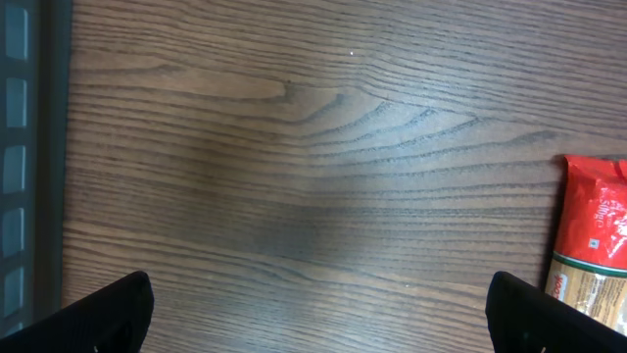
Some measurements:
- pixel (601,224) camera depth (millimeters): 196
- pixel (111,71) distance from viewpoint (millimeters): 217
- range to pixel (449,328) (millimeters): 239
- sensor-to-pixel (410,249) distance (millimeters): 231
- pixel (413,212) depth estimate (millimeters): 227
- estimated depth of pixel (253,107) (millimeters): 219
